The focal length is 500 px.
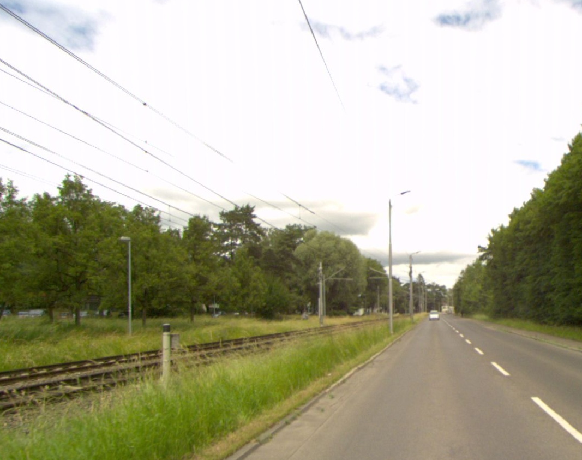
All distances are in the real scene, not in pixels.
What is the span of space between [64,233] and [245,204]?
1863 inches

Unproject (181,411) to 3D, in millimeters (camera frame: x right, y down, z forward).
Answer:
(-1269, 2220, 6345)

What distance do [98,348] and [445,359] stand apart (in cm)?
1634

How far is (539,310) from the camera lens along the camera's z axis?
38137 mm

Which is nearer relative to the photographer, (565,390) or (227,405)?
(227,405)

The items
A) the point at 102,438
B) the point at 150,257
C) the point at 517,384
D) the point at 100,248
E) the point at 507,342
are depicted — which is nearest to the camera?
the point at 102,438

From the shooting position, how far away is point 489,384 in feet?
31.9

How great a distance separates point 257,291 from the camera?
61.7 meters

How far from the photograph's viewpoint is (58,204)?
35.6 meters

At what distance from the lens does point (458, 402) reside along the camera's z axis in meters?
8.10

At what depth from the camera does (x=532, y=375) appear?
10814 millimetres

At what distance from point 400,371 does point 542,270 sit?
93.9 ft

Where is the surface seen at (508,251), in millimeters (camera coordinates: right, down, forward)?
(25209, 2017, 54277)

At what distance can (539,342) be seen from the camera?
21086 mm

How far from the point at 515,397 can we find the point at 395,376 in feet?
14.8

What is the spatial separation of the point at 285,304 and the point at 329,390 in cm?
6314

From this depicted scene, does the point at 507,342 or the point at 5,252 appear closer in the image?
the point at 507,342

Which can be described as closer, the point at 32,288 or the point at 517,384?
the point at 517,384

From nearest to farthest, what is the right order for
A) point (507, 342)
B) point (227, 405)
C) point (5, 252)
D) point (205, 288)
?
point (227, 405)
point (507, 342)
point (5, 252)
point (205, 288)

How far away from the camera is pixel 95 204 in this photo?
35978mm

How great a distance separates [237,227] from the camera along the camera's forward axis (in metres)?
80.9

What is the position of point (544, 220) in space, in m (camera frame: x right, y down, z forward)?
(18.82, -1.10, 34.46)

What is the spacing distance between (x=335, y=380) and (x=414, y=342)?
14581 mm
